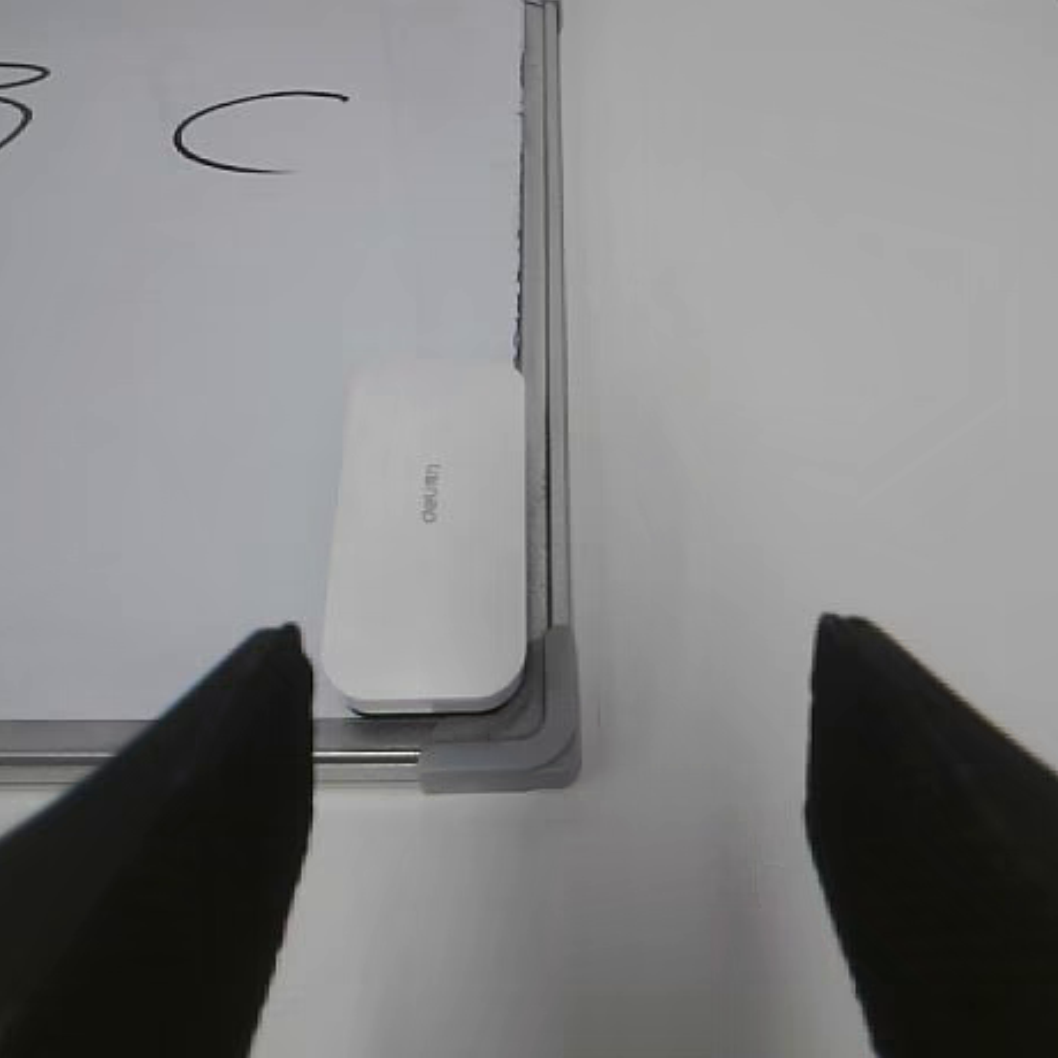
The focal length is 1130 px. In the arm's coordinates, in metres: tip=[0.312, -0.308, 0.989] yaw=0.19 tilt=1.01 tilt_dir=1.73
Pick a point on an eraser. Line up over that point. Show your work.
Eraser: pixel (428, 537)
Spot straight below the gripper: (512, 1012)
Offset right in the image ≈ -0.028 m
Offset up in the image ≈ 0.135 m
Image right, in the arm's axes = (cos(yaw), sin(yaw)) = (cos(0.19), sin(0.19)) = (0.982, 0.189)
Image up, in the arm's axes = (-sin(yaw), cos(yaw)) = (-0.189, 0.982)
Move = offset right * image right + offset up * image up = -0.028 * (0.982, 0.189) + 0.135 * (-0.189, 0.982) = (-0.053, 0.127) m
Target = tip + move = (0.312, -0.308) + (-0.053, 0.127) = (0.259, -0.181) m
Length of the move = sqrt((-0.053)^2 + 0.127^2) = 0.138 m
Already lined up (within 0.02 m)? 0.138 >= 0.02, so no
